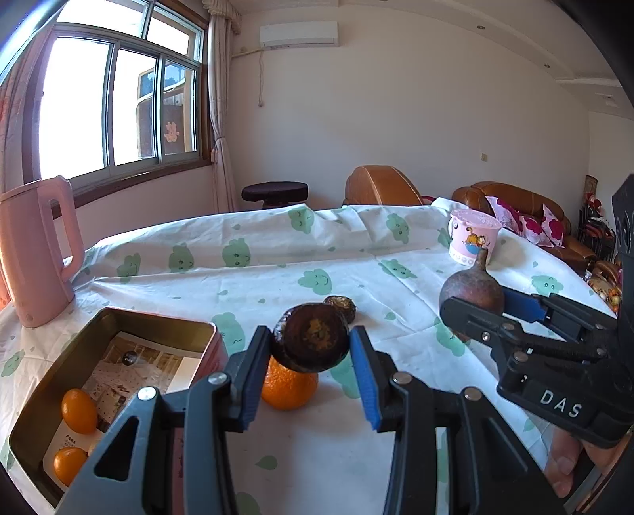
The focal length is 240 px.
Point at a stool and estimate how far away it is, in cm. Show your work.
Pixel: (280, 193)
Edges: (242, 198), (308, 190)
Apparent size = sqrt((308 - 242)^2 + (198 - 190)^2) = 66 px
Physical size ≈ 56.6 cm
Distance = focal length * physical size / apparent size = 240 * 56.6 / 66 = 205.8 cm
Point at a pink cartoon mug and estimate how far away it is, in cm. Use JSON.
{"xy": [472, 229], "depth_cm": 33.4}
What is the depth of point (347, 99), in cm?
193.9
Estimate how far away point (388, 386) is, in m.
0.073
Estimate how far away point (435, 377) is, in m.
0.177
